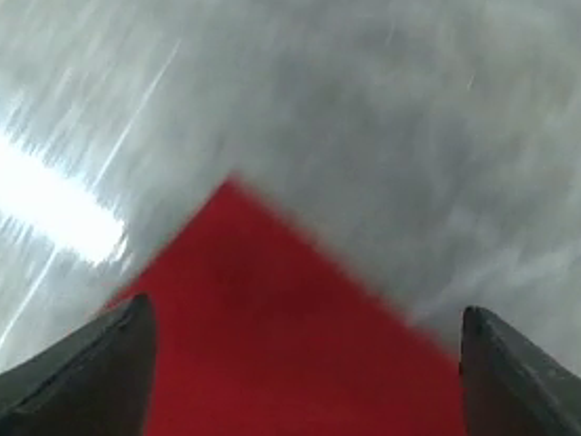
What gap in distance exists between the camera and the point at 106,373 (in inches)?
4.81

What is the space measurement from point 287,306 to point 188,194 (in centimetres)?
3.5

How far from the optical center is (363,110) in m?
0.184

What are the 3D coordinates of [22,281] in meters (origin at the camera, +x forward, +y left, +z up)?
(0.192, 0.061, -0.015)

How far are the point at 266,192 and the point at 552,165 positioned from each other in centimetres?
6.7

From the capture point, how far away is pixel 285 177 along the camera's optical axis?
0.616 feet

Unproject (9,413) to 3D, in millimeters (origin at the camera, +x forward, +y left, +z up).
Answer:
(94, 31, -22)

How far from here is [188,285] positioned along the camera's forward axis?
194 mm

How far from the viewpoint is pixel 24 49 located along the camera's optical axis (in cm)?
17.8

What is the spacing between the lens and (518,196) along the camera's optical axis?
0.626ft

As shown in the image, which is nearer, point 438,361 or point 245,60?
point 245,60

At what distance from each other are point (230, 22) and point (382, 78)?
0.035 meters

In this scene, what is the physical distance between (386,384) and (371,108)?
6.8cm

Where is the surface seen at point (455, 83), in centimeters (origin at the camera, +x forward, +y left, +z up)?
(18.3, -3.7, 3.0)

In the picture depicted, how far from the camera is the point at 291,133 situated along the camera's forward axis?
185 mm

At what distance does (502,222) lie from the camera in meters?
0.192

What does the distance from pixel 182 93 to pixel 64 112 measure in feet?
0.085

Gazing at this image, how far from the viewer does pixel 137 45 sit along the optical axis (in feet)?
0.587
